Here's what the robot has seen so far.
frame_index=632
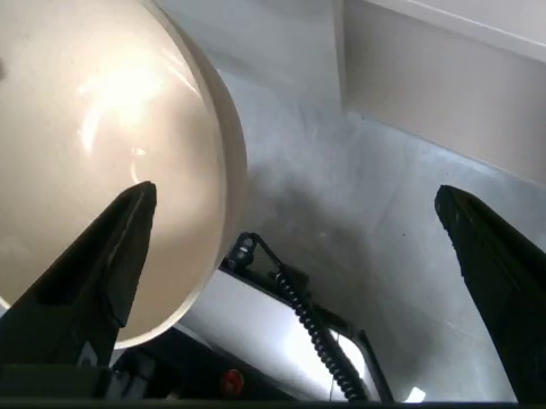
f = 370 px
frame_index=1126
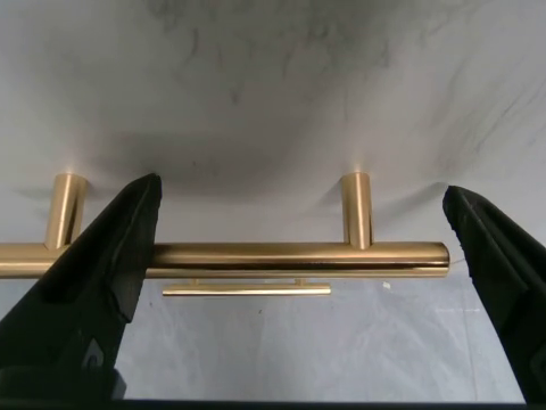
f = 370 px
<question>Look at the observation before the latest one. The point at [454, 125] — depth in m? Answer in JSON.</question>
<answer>{"answer_m": 0.514}</answer>
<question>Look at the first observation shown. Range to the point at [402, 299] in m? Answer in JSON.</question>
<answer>{"answer_m": 0.633}</answer>
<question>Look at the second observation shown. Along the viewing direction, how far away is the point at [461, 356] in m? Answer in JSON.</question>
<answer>{"answer_m": 0.509}</answer>
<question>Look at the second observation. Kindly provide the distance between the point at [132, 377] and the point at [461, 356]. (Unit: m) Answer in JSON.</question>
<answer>{"answer_m": 0.442}</answer>
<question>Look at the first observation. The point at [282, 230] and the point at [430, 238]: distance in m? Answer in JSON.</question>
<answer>{"answer_m": 0.255}</answer>
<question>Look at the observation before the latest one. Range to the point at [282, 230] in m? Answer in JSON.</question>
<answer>{"answer_m": 0.686}</answer>
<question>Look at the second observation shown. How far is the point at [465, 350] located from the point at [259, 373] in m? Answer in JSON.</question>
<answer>{"answer_m": 0.286}</answer>
